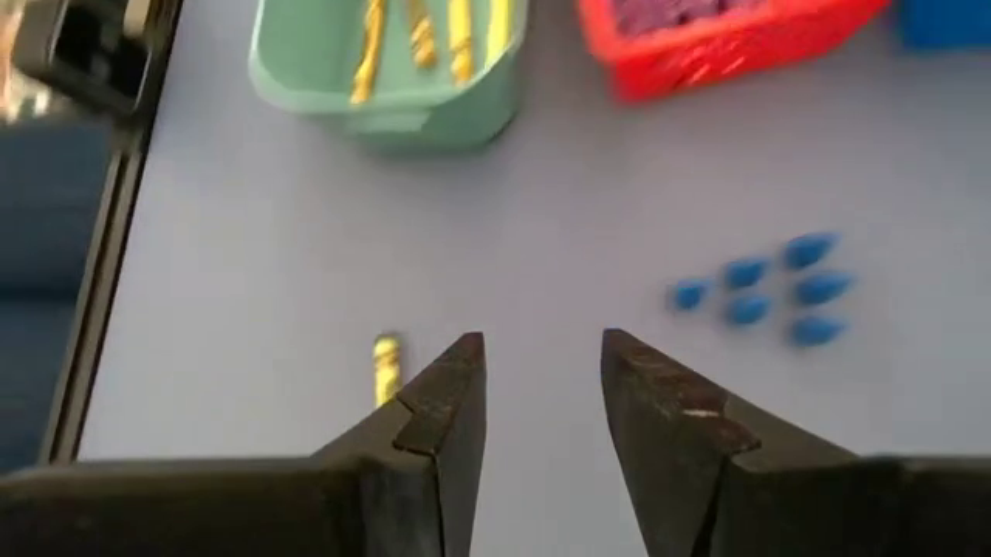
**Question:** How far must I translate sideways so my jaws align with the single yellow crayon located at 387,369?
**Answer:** 5.6 centimeters to the left.

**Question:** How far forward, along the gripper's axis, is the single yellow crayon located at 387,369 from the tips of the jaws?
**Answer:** Estimated 8.9 centimeters.

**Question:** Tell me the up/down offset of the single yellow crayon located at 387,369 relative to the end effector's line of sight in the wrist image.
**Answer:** Should be 5.4 centimeters down.

